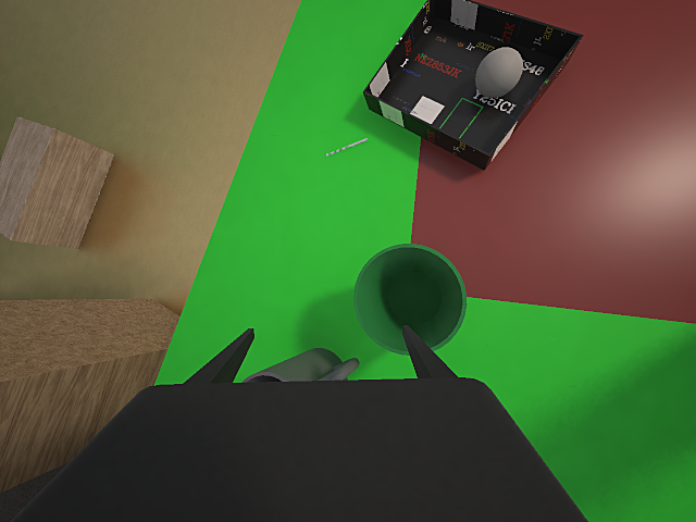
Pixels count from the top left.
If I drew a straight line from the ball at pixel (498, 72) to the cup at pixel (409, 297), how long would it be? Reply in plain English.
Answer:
Measured in 3D, the distance from the ball at pixel (498, 72) to the cup at pixel (409, 297) is 0.240m.
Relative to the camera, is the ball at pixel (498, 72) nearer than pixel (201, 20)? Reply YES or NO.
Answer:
YES.
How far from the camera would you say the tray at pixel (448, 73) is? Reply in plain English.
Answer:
In camera coordinates, the tray at pixel (448, 73) has a depth of 0.313m.
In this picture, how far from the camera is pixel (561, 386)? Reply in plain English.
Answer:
The range from the camera to pixel (561, 386) is 0.246m.
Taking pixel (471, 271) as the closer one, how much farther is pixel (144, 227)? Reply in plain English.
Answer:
The range offset of pixel (144, 227) beyond pixel (471, 271) is 1.120m.
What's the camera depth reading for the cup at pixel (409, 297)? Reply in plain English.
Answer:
The cup at pixel (409, 297) appears at a camera distance of 0.294m.
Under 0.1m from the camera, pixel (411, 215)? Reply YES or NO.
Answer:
NO.
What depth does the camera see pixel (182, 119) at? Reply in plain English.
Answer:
From the viewpoint of this photo, pixel (182, 119) is 1.414m away.
